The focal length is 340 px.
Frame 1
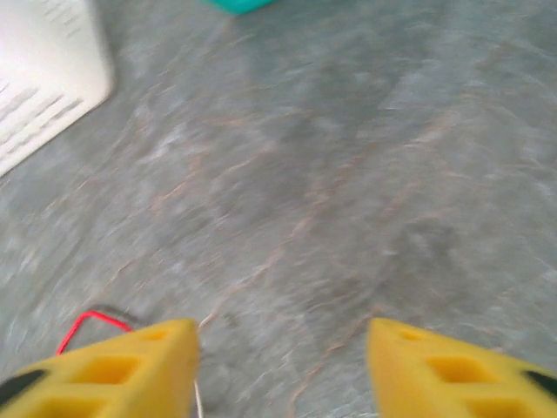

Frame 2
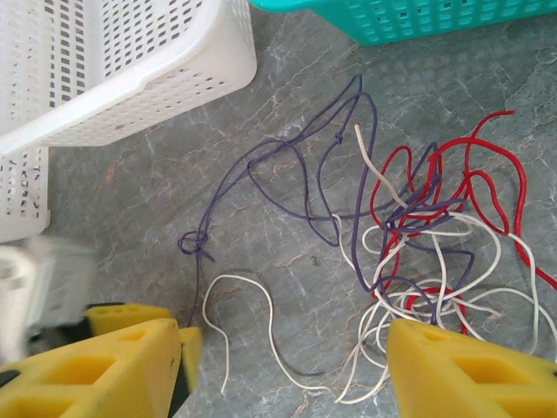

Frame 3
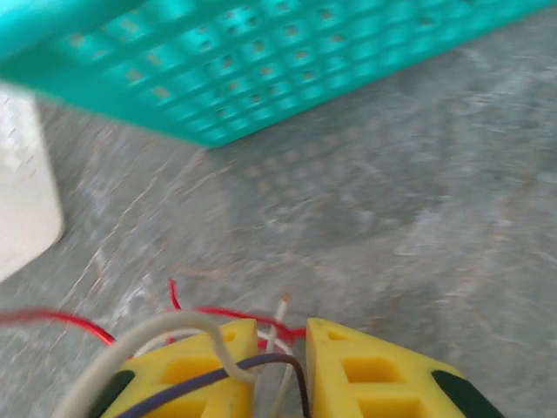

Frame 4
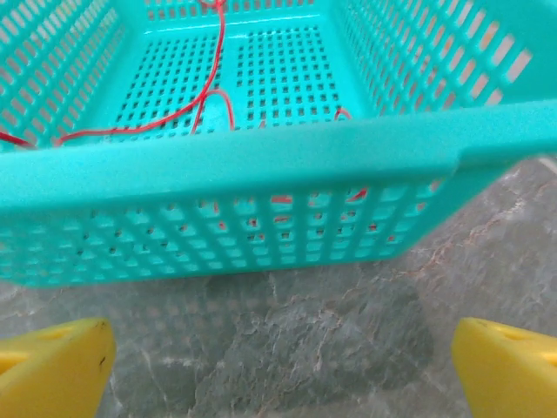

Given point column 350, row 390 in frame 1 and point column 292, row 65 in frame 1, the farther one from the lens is point column 292, row 65 in frame 1.
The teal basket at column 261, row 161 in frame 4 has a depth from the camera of 6.1 cm.
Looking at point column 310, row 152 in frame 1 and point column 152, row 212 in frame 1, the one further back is point column 152, row 212 in frame 1.
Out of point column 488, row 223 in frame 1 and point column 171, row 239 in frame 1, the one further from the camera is point column 171, row 239 in frame 1.
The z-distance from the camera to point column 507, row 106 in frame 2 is 20.0 cm.
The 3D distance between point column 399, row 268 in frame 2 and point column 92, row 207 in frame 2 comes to 30.8 cm.
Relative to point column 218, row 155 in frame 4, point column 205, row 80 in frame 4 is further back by 21.6 cm.
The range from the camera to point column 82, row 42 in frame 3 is 6.8 cm.
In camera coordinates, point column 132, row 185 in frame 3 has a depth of 17.1 cm.
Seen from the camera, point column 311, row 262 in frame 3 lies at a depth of 13.3 cm.
